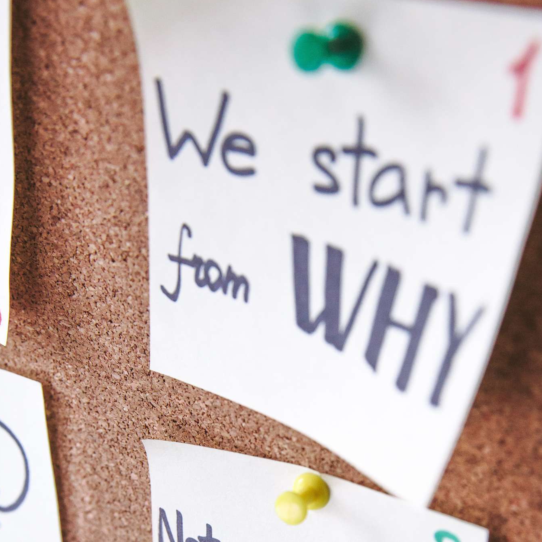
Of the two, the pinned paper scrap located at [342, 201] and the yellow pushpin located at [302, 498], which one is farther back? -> The yellow pushpin is farther.
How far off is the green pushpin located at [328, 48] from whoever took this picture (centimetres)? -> The depth is 16.5 centimetres.
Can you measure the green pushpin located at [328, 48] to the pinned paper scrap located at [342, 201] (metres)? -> 0.029 metres or so.
